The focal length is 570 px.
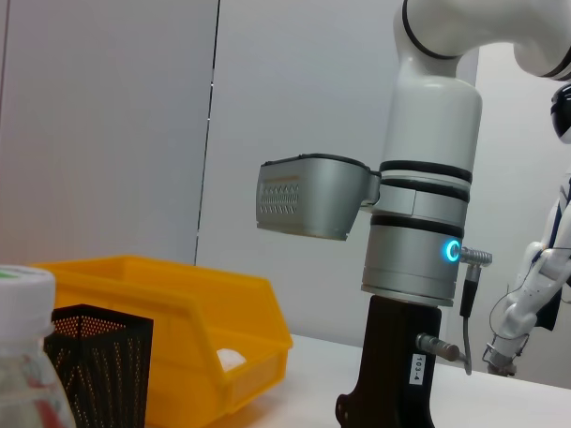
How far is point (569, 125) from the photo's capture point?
5.966 feet

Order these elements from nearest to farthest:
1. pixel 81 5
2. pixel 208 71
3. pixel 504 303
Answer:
pixel 81 5 < pixel 208 71 < pixel 504 303

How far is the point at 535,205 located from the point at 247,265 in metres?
1.60

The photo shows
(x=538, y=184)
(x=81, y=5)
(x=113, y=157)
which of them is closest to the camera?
(x=81, y=5)

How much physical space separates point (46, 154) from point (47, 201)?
2.03 inches

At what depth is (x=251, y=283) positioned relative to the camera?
23.19 inches

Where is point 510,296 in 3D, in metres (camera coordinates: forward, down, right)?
(1.857, 0.266, 0.723)

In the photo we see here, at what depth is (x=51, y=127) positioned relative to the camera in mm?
612

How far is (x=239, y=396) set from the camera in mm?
481

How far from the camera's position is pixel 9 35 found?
1.809 ft

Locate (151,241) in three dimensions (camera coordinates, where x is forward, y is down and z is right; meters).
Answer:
(0.809, 0.039, -0.190)

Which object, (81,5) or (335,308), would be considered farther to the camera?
(335,308)

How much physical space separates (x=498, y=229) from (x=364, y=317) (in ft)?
5.02

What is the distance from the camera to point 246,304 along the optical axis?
591 mm

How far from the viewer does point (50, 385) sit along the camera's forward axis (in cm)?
18.8

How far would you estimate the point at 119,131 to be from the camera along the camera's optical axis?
0.72 m

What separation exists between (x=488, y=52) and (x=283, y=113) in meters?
1.60

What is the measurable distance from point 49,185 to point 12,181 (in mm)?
49

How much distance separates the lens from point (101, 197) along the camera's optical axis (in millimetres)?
700

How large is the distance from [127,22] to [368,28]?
13.57 inches

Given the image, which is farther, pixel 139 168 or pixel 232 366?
pixel 139 168

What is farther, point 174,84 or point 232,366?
point 174,84

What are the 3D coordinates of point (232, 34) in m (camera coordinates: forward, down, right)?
(0.908, -0.285, -0.083)
